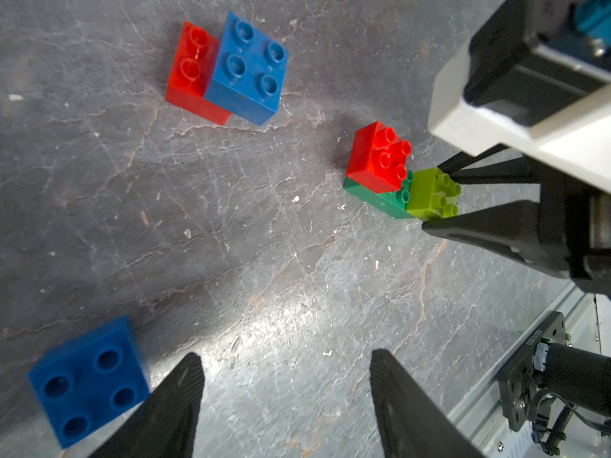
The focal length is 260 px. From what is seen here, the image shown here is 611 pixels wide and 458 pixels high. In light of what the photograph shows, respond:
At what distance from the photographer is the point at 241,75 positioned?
0.107 metres

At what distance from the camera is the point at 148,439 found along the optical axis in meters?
0.059

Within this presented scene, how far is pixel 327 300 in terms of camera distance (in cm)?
18.4

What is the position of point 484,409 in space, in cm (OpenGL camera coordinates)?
(19.6, -18.7, -30.5)

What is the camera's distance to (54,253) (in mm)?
101

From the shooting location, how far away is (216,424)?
0.457ft

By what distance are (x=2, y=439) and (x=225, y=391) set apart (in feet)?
0.295

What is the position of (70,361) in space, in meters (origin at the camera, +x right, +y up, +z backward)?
(-0.088, -0.046, -0.089)

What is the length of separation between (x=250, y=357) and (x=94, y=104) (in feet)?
0.482

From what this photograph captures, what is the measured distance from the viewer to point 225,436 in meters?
0.142

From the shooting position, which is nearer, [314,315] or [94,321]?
[94,321]

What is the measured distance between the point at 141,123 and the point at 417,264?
234 mm

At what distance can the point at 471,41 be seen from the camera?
0.103 m

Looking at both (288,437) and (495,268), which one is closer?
(288,437)

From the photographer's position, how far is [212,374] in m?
0.138

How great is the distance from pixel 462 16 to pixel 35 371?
0.441 meters

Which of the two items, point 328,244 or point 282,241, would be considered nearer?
point 282,241

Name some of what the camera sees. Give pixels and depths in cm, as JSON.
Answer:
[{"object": "loose blue brick", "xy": [90, 381], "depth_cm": 9.2}]
